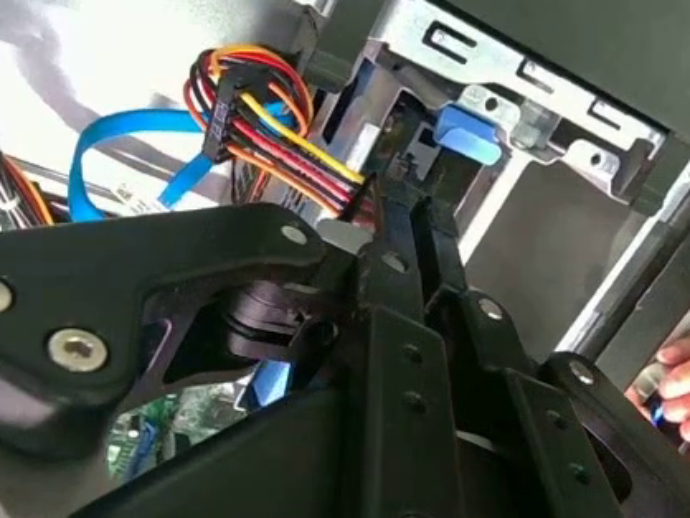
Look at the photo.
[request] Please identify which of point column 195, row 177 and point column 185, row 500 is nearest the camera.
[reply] point column 185, row 500
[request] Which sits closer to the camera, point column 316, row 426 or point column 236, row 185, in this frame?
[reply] point column 316, row 426
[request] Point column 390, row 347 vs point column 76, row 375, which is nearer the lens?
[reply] point column 76, row 375
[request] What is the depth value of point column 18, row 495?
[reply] roughly 6.6 cm
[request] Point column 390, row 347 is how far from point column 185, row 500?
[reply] roughly 3.7 cm
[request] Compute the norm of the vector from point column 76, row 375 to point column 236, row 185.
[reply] roughly 20.7 cm
